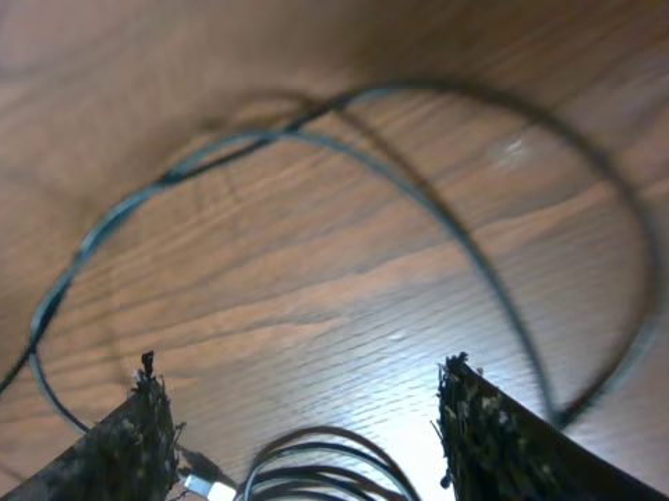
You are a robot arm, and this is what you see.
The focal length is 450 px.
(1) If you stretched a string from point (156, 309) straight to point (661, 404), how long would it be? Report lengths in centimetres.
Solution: Approximately 26.4 cm
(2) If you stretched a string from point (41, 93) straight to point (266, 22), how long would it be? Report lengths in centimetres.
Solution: Approximately 15.7 cm
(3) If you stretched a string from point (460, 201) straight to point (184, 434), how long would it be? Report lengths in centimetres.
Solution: Approximately 21.4 cm
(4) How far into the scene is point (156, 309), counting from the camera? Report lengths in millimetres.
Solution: Approximately 270 mm
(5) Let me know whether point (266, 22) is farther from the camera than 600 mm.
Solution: No
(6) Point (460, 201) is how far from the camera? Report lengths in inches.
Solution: Approximately 8.9 in
